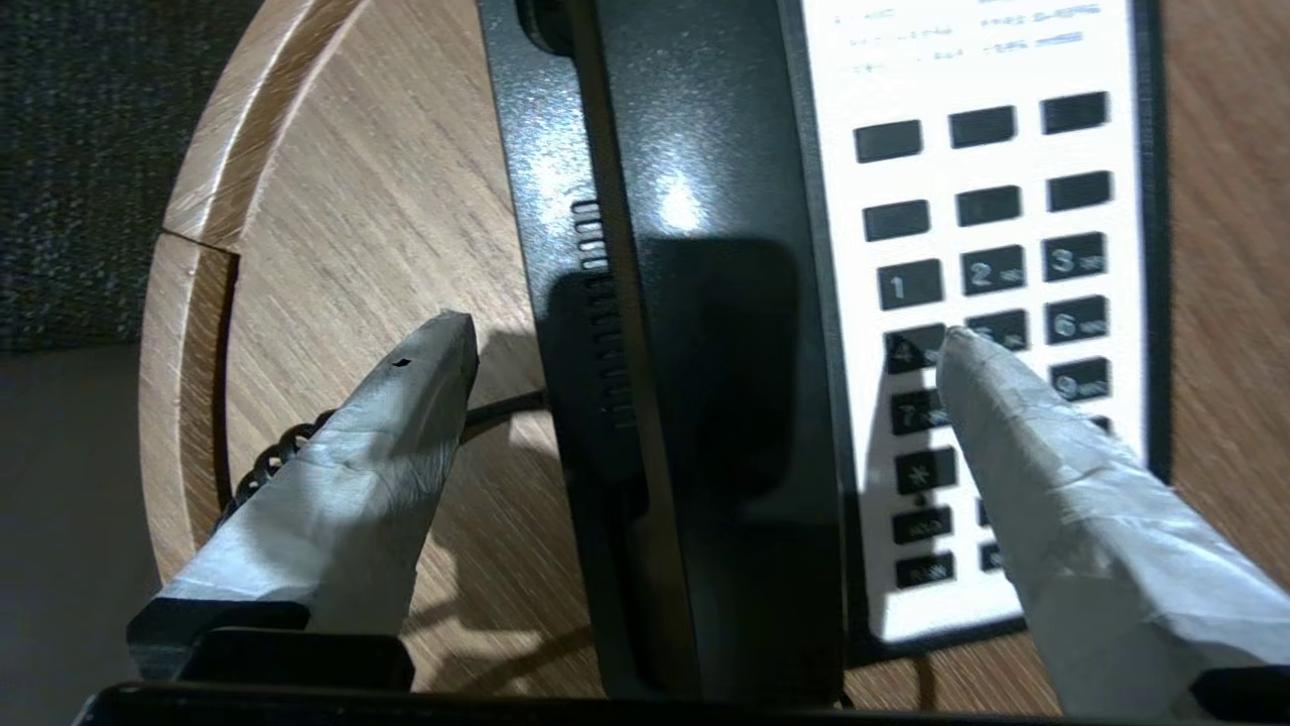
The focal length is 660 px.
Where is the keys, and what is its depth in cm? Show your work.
Position in the image: (992, 273)
Opposite edges: (962, 275), (1023, 266)
Apparent span = √((1023 − 962)² + (275 − 266)²) = 62 px
Real span ≈ 1.4 cm
Distance = focal length × real span ÷ apparent span = 660 × 1.4 ÷ 62 = 14.9 cm
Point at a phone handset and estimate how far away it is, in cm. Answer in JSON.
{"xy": [705, 404], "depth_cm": 11.7}
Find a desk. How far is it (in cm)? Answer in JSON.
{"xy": [333, 223], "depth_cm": 18.6}
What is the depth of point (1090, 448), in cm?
10.0
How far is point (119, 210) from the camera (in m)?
0.34
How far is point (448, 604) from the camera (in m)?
0.20
